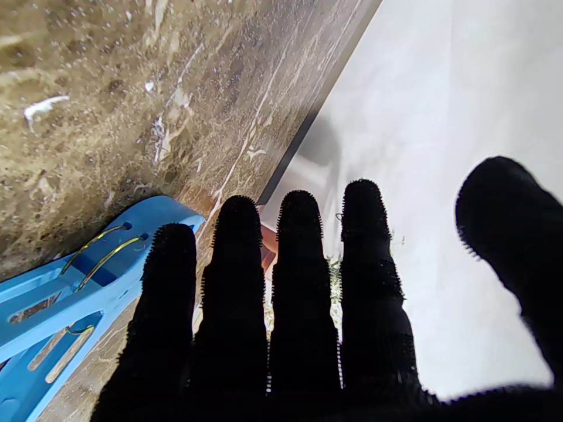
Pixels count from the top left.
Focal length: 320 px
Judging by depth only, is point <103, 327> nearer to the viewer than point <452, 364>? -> yes
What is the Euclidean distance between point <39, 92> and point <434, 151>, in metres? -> 0.548 m
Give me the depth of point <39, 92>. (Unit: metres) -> 0.108 m
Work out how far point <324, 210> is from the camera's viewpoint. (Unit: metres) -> 0.574 m
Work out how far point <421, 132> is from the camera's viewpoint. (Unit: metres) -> 0.535 m
